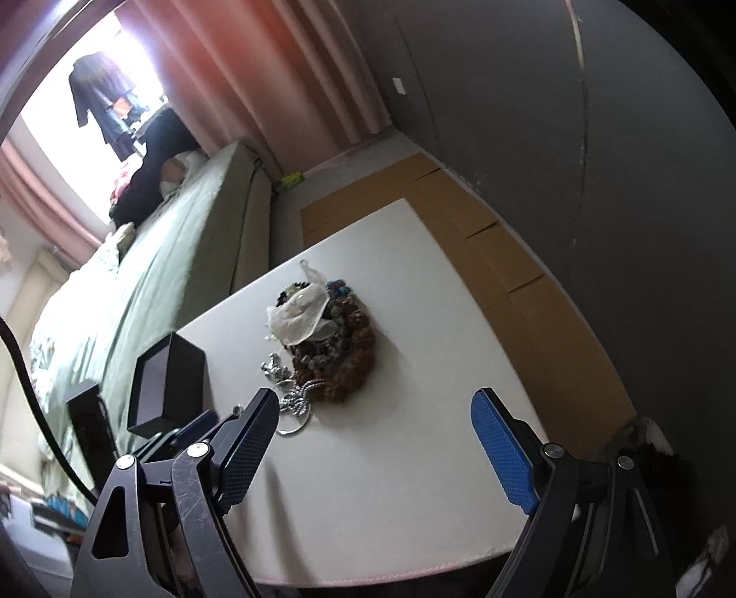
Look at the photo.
The z-distance from the camera to the spot at pixel (541,285) is 65.8 centimeters.
In the real scene, the spot at pixel (327,550) and the spot at pixel (395,312) are separated by 21.2 centimeters, point to point.
Seen from the camera, of the spot at pixel (395,312) and the spot at pixel (552,299) the further one is the spot at pixel (552,299).
The Euclidean distance from the spot at pixel (198,243) to the spot at pixel (350,452) measures 66.0 centimeters.
The camera sees the spot at pixel (350,452) at a depth of 20.3 centimeters.
Between the spot at pixel (327,550) and the spot at pixel (267,176), the one more in the foreground is the spot at pixel (327,550).
